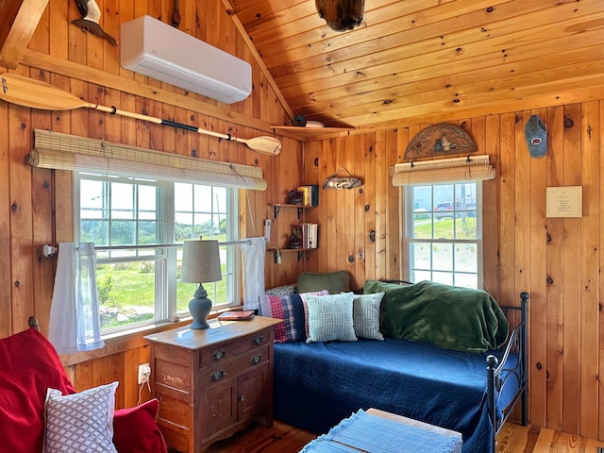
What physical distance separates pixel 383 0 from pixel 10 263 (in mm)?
2629

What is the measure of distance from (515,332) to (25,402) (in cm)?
276

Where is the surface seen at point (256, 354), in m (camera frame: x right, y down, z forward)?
(-0.30, 0.84, 2.75)

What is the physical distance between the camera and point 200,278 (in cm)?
260

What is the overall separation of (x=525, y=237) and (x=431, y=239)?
0.73m

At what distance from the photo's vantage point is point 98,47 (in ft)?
8.01

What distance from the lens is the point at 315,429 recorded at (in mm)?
2766

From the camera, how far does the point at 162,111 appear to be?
9.23 ft

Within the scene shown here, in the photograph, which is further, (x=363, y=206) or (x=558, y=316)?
(x=363, y=206)

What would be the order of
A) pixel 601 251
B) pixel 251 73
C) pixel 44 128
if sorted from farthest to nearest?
1. pixel 251 73
2. pixel 601 251
3. pixel 44 128

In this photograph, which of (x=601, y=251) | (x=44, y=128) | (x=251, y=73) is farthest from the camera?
(x=251, y=73)

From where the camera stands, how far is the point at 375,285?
3.48 metres

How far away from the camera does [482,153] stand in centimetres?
318

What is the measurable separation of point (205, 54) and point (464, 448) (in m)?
2.80

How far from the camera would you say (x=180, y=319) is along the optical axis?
2.96 m

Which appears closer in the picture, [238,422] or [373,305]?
[238,422]

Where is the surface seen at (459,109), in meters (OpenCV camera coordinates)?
(1.18, -0.88, 3.15)

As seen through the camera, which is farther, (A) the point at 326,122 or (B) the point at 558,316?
(A) the point at 326,122

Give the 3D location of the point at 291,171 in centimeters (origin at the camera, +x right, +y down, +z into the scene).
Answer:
(-10, -52, 396)

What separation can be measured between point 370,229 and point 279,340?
130 centimetres

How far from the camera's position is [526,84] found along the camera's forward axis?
9.19ft

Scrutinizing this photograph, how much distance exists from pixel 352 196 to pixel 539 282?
1.64m

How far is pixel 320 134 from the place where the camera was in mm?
3893
